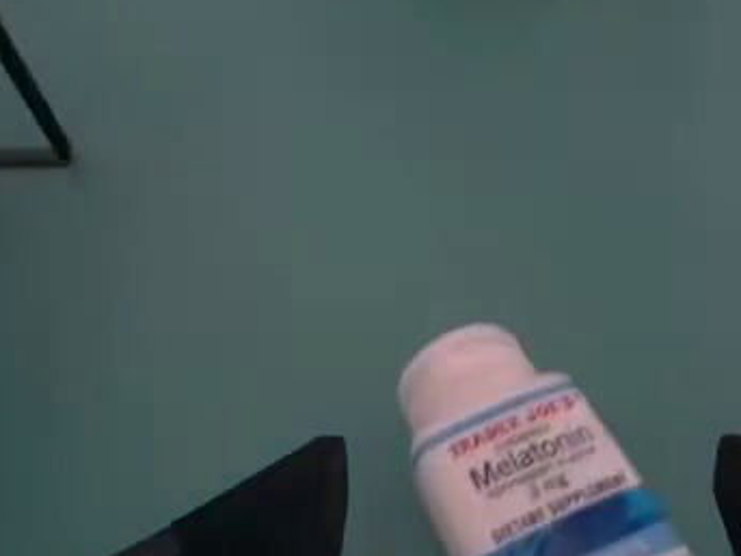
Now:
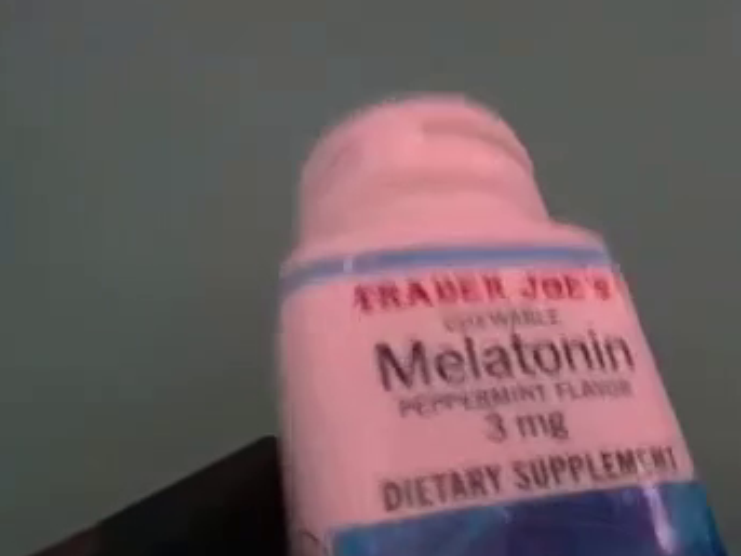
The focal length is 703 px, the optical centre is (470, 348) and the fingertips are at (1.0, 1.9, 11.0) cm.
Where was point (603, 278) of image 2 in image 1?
[568, 396]
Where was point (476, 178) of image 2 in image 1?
[491, 366]
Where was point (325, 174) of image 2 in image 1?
[414, 388]
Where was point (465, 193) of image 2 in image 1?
[488, 376]
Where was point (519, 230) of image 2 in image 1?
[521, 386]
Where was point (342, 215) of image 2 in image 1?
[431, 409]
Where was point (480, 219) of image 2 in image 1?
[499, 388]
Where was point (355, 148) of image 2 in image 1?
[425, 370]
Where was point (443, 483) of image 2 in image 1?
[518, 523]
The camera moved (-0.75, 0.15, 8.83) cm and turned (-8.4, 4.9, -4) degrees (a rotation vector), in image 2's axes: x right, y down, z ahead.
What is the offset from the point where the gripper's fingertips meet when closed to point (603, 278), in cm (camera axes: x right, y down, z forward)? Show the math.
In image 1: (568, 396)
Lens distortion: small
Without the rotation = (568, 396) rotated by (8.4, -4.9, 4) degrees = (507, 297)
Parallax in x = 507 - 603 = -96 px
Pixels from centre = 507 - 470 = 37 px
Depth = (focal length · move right - pixels from centre · move ahead) / parallax = (703 · (-0.75) - 37 · 8.83) / (-96) = (-527.25 - 326.71) / (-96) = -853.96 / (-96) = 8.9 cm
Right of the camera = (x - centre x) · depth / focal length = (603 - 470) · 8.9 / 703 = 1.7 cm
Down from the camera = (y - centre y) · depth / focal length = (278 - 348) · 8.9 / 703 = -0.9 cm
From the fingertips = (right, down, depth) - fingertips = (1.7, -0.9, 8.9) - (1.0, 1.9, 11.0) = (0.7, -2.8, -2.1) cm
If I closed now, would that point be between the fingertips? no
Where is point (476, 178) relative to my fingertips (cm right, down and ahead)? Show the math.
In image 1: (491, 366)
Lens distortion: small
Without the rotation = (491, 366) rotated by (8.4, -4.9, 4) degrees = (433, 262)
Parallax in y = 262 - 178 = 84 px
Pixels from centre = 262 - 348 = -86 px
Depth = (focal length · move down - pixels from centre · move ahead) / parallax = (703 · 0.15 - (-86) · 8.83) / 84 = (105.45 - (-759.38)) / 84 = 864.83 / 84 = 10.3 cm
Right of the camera = (x - centre x) · depth / focal length = (476 - 470) · 10.3 / 703 = 0.1 cm
Down from the camera = (y - centre y) · depth / focal length = (178 - 348) · 10.3 / 703 = -2.5 cm
From the fingertips = (right, down, depth) - fingertips = (0.1, -2.5, 10.3) - (1.0, 1.9, 11.0) = (-0.9, -4.4, -0.7) cm
If I closed now, would that point be between the fingertips? no
